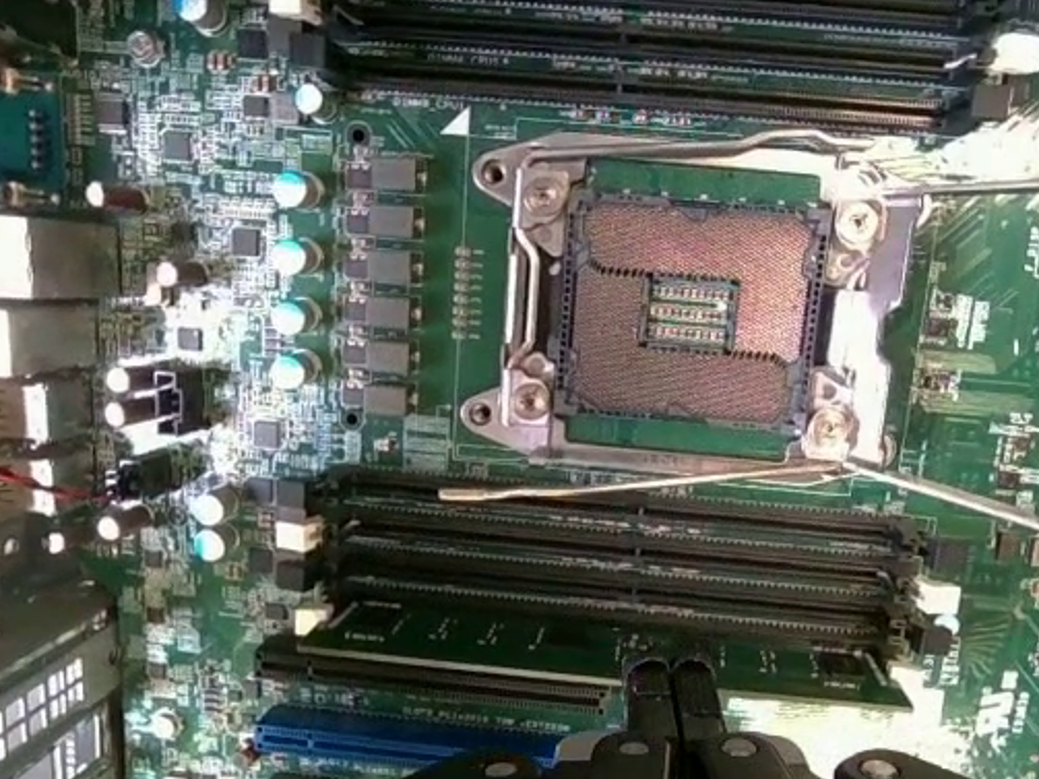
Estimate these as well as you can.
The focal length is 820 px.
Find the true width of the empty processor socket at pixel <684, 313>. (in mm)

~55 mm

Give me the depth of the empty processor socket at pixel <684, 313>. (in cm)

~18.7 cm

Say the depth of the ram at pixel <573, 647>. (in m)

~0.188 m

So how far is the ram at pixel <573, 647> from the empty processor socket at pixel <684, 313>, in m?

~0.081 m

